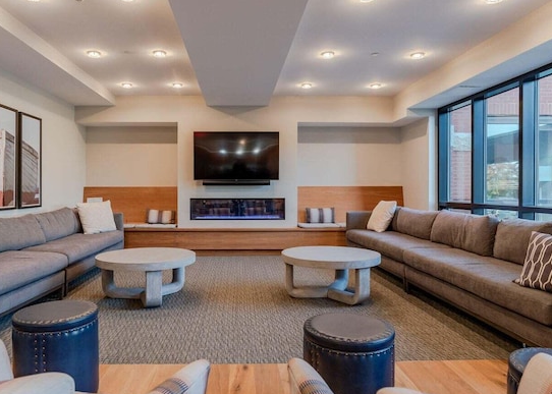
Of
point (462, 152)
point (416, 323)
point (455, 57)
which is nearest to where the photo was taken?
point (416, 323)

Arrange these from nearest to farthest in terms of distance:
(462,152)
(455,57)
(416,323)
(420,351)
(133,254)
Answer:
(420,351), (416,323), (133,254), (455,57), (462,152)

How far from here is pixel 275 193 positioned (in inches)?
253

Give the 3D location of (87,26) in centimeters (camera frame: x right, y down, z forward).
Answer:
(-183, -165, 348)

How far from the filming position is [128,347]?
8.39ft

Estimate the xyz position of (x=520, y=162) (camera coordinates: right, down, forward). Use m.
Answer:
(2.78, -0.40, 4.31)

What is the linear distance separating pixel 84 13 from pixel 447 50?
12.6 ft

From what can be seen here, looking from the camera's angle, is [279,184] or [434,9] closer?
[434,9]

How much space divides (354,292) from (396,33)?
261 cm

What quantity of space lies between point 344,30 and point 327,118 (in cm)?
279

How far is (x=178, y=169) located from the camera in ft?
20.6

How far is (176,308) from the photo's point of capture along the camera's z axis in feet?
11.1

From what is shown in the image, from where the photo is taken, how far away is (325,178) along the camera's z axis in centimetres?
707

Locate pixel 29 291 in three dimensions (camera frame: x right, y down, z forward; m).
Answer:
(-2.15, 0.82, 3.16)

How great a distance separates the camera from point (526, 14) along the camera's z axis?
340 centimetres

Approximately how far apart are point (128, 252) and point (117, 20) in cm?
224

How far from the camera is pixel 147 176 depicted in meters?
6.78

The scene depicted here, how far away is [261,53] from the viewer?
12.2 ft

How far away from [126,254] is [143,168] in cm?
345

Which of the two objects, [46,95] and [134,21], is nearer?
[134,21]

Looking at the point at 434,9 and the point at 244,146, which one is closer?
the point at 434,9

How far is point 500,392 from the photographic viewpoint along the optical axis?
2.06 m

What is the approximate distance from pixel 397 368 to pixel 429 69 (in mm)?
4076
